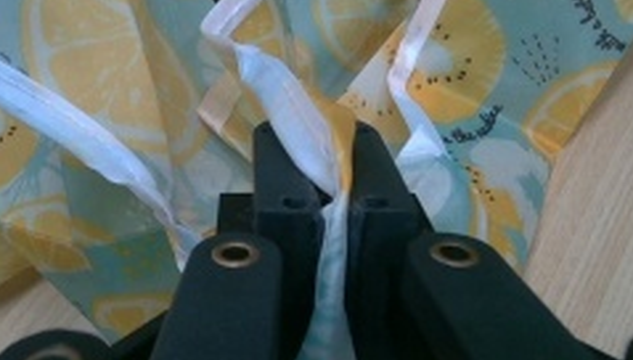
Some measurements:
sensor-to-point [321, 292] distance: 9 centimetres.
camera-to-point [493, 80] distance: 19 centimetres.
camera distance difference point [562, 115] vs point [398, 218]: 11 centimetres.
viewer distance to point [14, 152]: 16 centimetres.
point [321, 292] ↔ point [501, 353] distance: 3 centimetres.
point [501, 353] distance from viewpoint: 6 centimetres.
